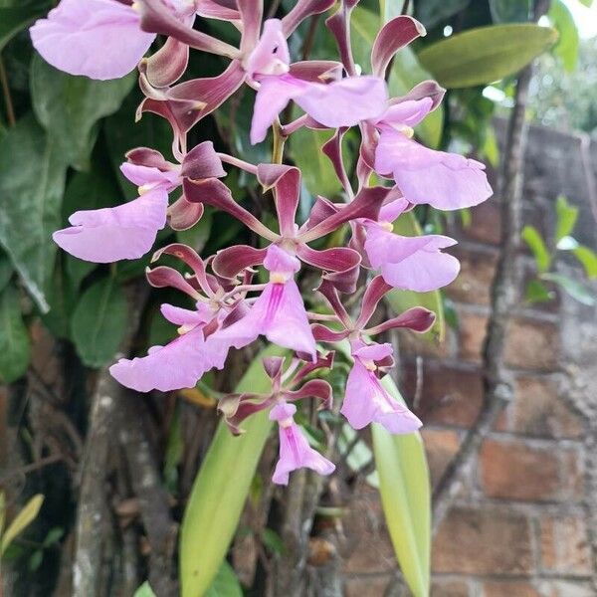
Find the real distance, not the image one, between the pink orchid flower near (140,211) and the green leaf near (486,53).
16.0 in.
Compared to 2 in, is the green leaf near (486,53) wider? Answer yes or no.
No.
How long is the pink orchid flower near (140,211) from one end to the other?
2.4 in.
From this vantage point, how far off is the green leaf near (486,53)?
28.2 in.
